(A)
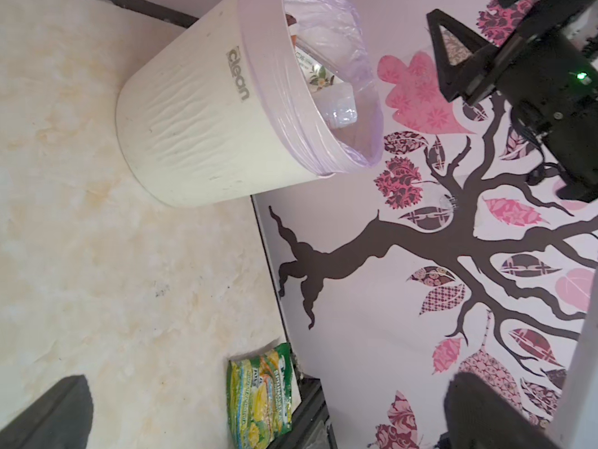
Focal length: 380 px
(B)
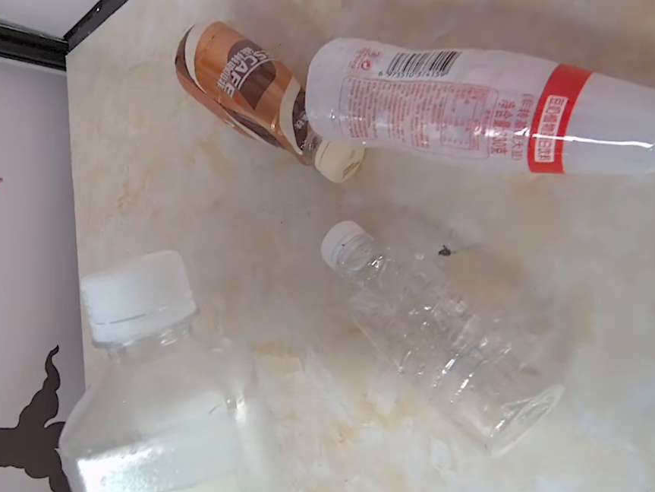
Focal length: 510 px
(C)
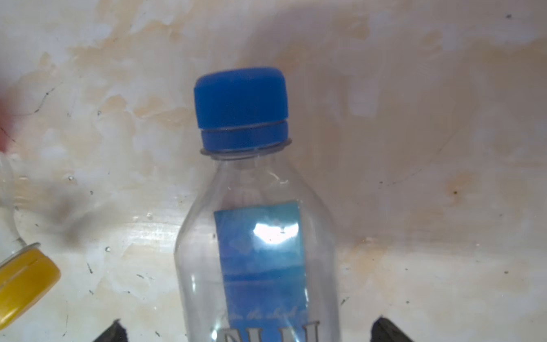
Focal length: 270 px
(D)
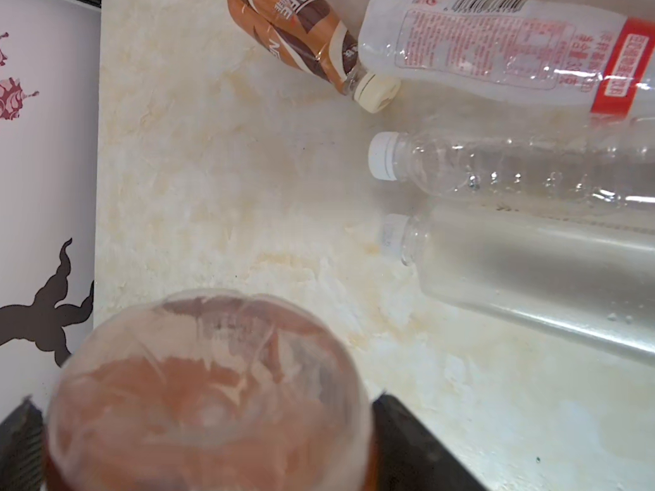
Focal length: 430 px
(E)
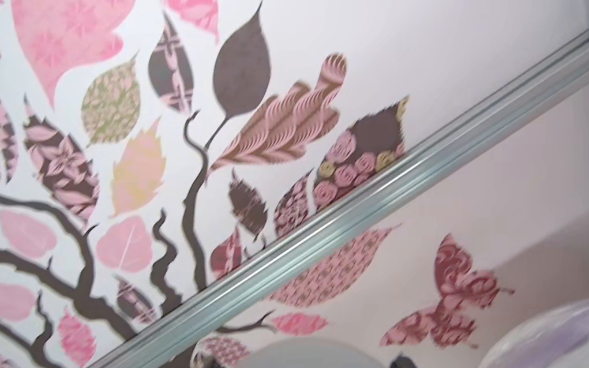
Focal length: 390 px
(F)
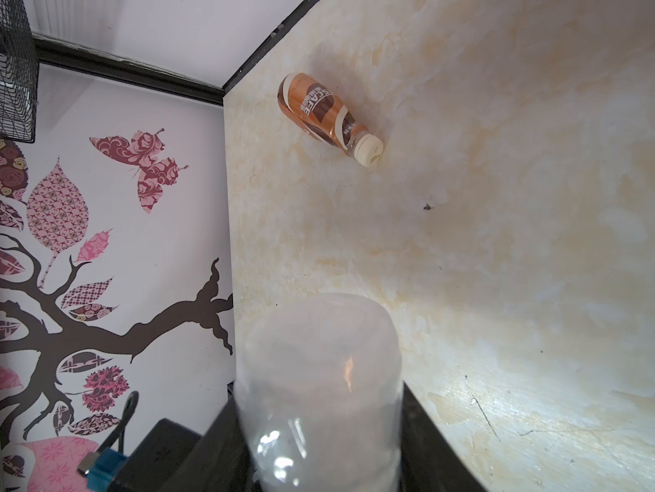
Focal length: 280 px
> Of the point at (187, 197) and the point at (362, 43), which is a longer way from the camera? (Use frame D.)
The point at (187, 197).
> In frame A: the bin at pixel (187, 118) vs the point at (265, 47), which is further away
The bin at pixel (187, 118) is farther.
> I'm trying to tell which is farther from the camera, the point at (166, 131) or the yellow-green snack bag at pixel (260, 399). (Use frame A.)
The yellow-green snack bag at pixel (260, 399) is deeper.
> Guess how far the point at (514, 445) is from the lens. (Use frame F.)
I'd say 0.250 m.
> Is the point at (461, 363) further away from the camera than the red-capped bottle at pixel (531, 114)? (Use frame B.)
Yes.
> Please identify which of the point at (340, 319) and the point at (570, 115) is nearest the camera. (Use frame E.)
Closer: the point at (570, 115)
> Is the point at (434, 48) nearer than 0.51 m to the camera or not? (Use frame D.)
Yes.
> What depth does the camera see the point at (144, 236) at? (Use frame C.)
The depth is 0.137 m.
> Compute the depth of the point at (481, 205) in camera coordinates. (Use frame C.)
Roughly 0.128 m.
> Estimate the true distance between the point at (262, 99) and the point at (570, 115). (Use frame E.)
Looks like 0.337 m.
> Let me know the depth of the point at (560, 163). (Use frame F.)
Looks like 0.208 m.
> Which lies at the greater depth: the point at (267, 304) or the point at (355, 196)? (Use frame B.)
It would be the point at (267, 304).
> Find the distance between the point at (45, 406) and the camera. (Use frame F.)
It's 0.534 m away.
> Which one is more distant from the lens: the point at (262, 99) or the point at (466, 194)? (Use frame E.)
The point at (466, 194) is more distant.
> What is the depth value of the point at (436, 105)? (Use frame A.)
It's roughly 0.632 m from the lens.
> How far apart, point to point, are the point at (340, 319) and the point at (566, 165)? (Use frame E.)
Around 0.323 m.
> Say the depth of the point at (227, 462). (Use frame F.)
It's about 0.066 m away.
